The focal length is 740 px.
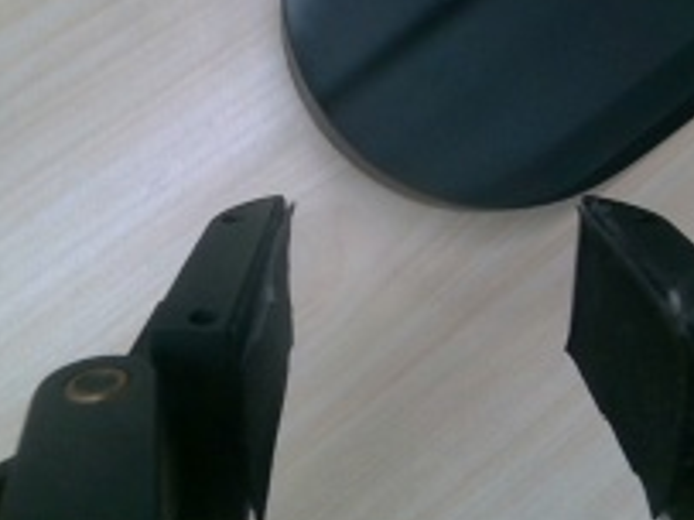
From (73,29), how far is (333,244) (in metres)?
0.123

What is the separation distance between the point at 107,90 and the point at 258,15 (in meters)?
0.062

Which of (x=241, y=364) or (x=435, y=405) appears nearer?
(x=241, y=364)

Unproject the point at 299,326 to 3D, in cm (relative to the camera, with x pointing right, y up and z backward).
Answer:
(-1.7, -2.4, -27.5)

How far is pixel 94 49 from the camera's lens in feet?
0.876

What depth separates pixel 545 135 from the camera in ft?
0.923

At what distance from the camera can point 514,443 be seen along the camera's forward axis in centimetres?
28.2

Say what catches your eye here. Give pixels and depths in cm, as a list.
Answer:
- tray [664, 5]: 28.4 cm

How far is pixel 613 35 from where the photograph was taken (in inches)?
11.12

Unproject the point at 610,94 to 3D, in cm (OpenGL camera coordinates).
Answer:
(10.2, 6.5, -28.3)

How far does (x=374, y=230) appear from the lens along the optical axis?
27.6cm

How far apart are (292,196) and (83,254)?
77 millimetres

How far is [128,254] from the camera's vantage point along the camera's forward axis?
0.269 meters

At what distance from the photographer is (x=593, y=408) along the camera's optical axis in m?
0.284

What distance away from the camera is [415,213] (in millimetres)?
278

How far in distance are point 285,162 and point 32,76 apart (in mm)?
96

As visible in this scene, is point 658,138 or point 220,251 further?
point 658,138
